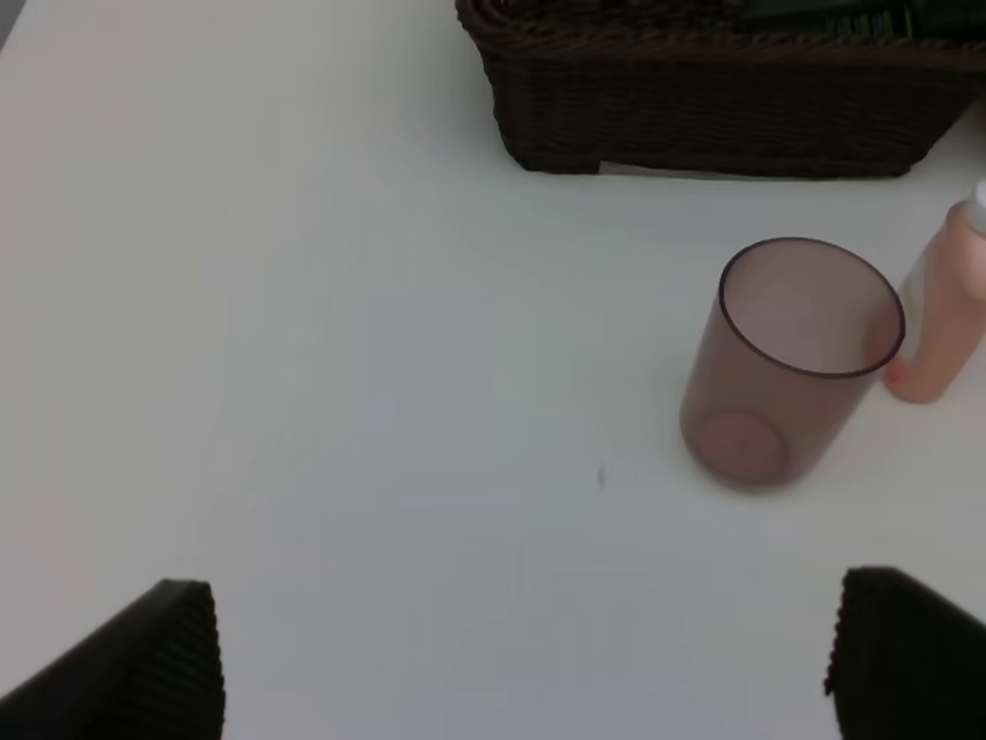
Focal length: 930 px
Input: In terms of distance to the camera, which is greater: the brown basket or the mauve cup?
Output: brown basket
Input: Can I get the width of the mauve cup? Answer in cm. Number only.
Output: 6.7
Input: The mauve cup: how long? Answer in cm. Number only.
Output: 11.4
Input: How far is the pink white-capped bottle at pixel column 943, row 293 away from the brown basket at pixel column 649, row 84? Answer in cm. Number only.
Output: 17.7
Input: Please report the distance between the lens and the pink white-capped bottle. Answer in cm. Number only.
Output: 42.5
